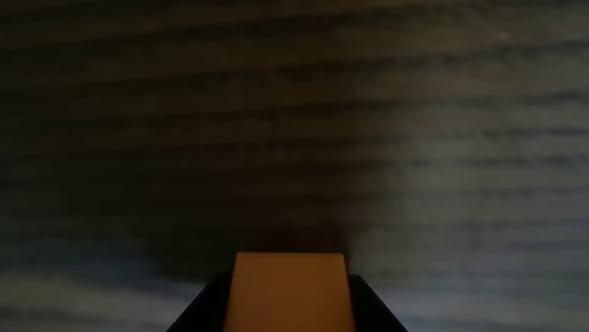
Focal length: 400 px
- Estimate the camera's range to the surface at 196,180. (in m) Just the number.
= 0.089
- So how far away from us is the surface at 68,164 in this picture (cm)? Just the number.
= 8.8
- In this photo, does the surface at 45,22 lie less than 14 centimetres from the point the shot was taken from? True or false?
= true
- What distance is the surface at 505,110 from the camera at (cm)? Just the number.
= 8.3
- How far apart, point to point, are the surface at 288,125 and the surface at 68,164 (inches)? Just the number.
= 2.0
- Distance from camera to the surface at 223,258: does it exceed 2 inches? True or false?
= true
